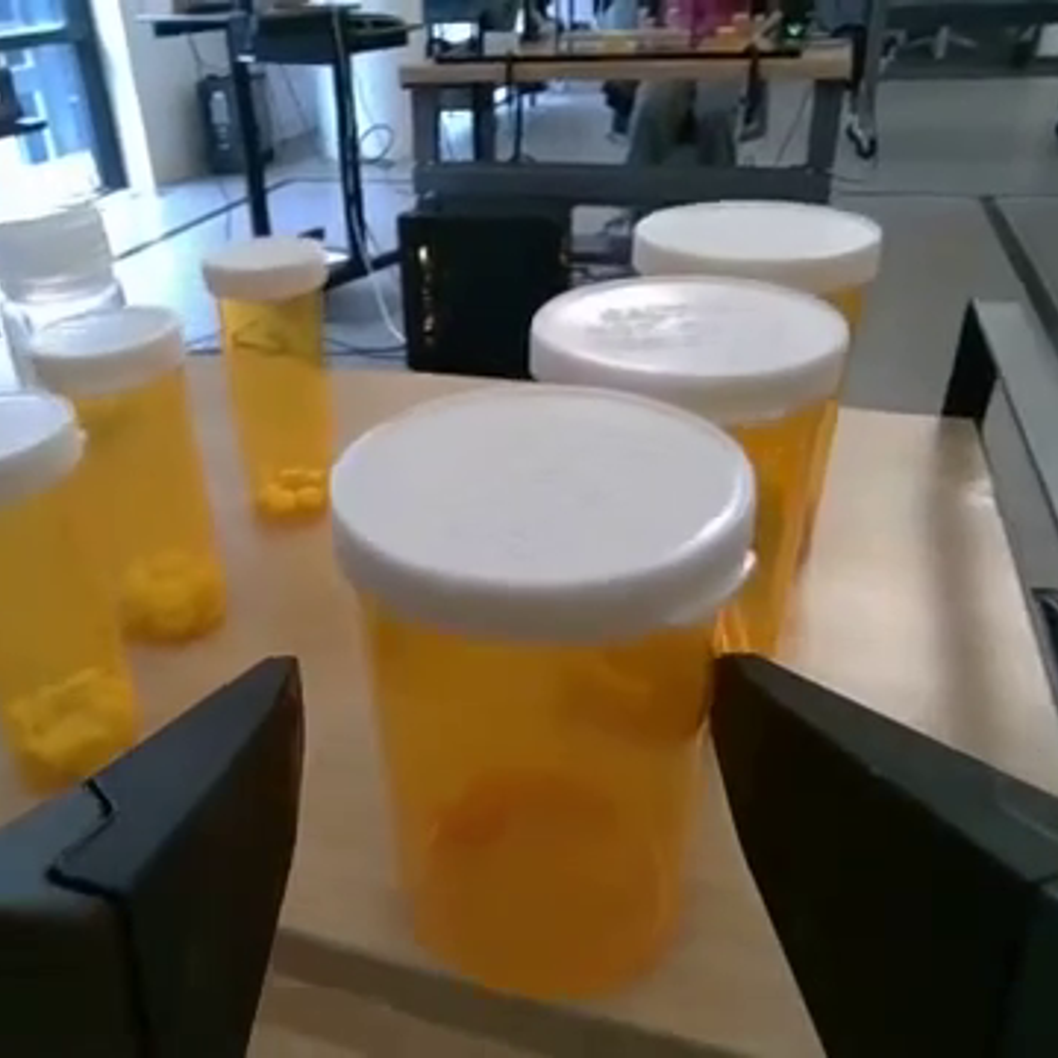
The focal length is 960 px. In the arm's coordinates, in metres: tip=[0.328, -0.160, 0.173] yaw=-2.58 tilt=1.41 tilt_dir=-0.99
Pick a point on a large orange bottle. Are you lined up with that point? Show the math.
Large orange bottle: at (539, 683)
Spot straight below the gripper: (524, 692)
Offset right in the picture ≈ 0.001 m
Offset up in the picture ≈ -0.013 m
Picture right, in the arm's axes = (cos(yaw), sin(yaw)) = (cos(-2.58), sin(-2.58)) = (-0.846, -0.533)
Picture up, in the arm's axes = (-sin(yaw), cos(yaw)) = (0.533, -0.846)
Move = offset right * picture right + offset up * picture up = 0.001 * (-0.846, -0.533) + (-0.013) * (0.533, -0.846) = (-0.008, 0.010) m
Goal = tip + move = (0.328, -0.160) + (-0.008, 0.010) = (0.320, -0.150) m
Length of the move = sqrt((-0.008)^2 + 0.010^2) = 0.013 m
Lined up (within 0.02 m)? 0.013 < 0.02, so yes
